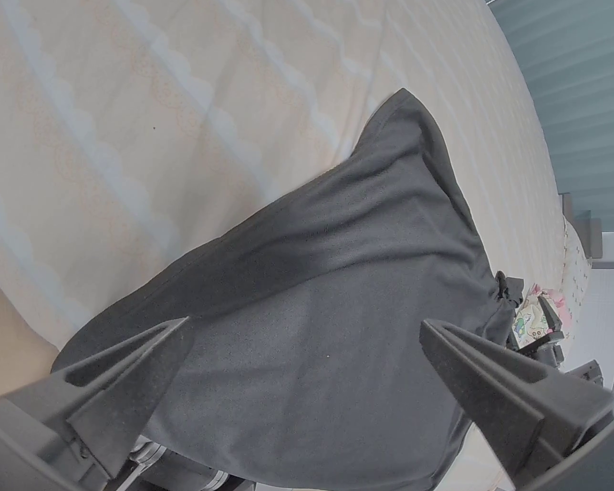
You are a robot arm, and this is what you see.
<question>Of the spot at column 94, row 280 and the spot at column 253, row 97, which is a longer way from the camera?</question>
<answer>the spot at column 253, row 97</answer>
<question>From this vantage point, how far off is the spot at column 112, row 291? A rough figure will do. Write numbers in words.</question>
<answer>thirteen centimetres</answer>
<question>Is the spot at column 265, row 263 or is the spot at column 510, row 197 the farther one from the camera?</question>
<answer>the spot at column 510, row 197</answer>
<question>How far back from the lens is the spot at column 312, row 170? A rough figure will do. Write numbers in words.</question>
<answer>nineteen centimetres</answer>
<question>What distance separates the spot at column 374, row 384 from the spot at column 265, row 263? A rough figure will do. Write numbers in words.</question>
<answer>eighteen centimetres</answer>
